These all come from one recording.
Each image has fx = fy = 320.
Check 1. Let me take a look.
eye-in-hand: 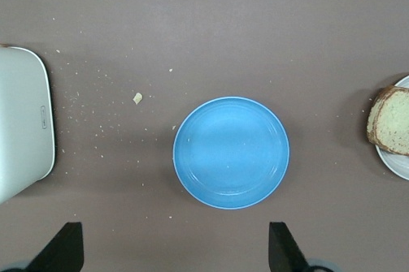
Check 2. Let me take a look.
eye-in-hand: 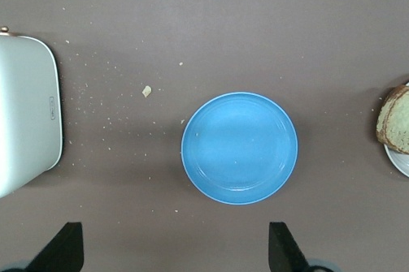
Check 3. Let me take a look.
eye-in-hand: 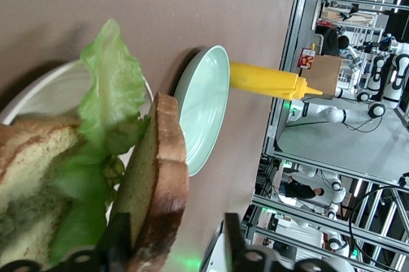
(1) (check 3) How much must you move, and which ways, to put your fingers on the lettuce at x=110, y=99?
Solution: 4.8cm to the left, then 6.5cm up, then 5.2cm forward
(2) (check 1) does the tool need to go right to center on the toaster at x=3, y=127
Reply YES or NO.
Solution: NO
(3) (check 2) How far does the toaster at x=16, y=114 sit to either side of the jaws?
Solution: 22.6cm to the left
